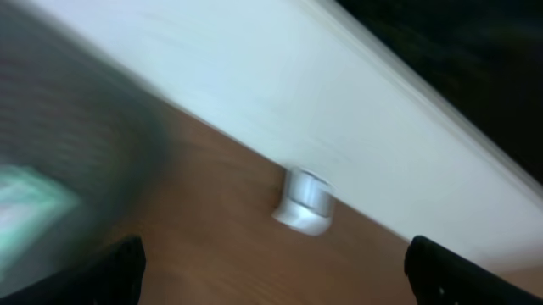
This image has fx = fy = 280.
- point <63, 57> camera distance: 54 centimeters
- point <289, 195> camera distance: 66 centimeters
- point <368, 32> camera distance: 50 centimeters
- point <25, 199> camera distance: 36 centimeters
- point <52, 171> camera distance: 41 centimeters
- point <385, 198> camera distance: 77 centimeters
